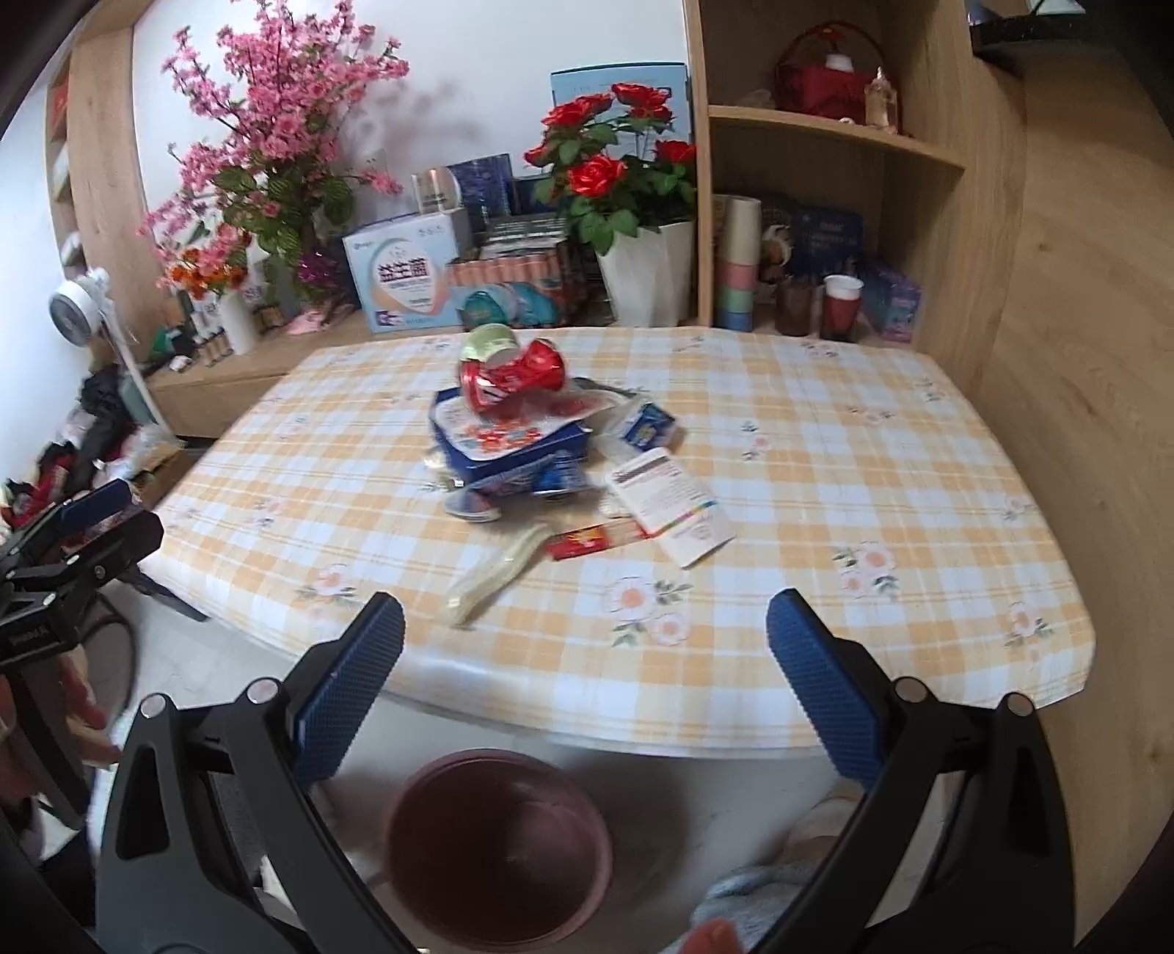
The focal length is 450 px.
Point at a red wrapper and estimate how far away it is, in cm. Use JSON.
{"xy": [579, 542], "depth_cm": 36.4}
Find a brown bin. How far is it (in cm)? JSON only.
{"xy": [499, 844], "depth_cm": 51.7}
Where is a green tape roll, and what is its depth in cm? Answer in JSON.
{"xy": [489, 341], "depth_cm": 52.5}
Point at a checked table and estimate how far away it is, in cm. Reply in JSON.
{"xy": [843, 477], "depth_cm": 40.1}
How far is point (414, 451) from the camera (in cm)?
49.5
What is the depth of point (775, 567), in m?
0.334
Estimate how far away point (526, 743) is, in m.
0.677
